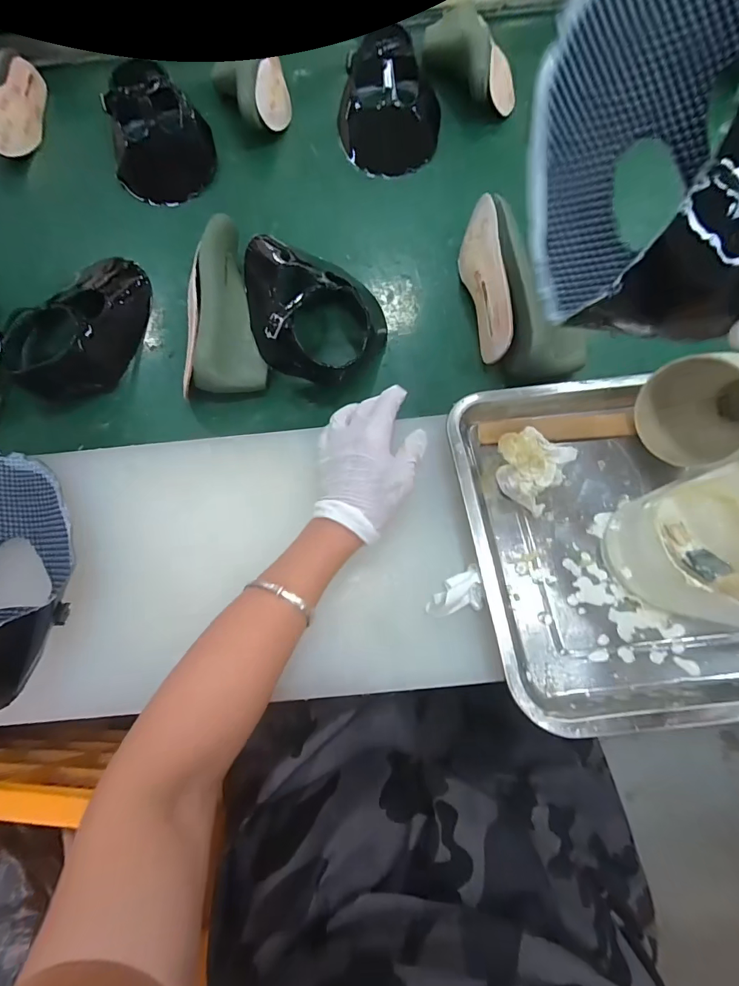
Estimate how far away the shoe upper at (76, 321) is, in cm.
50.5
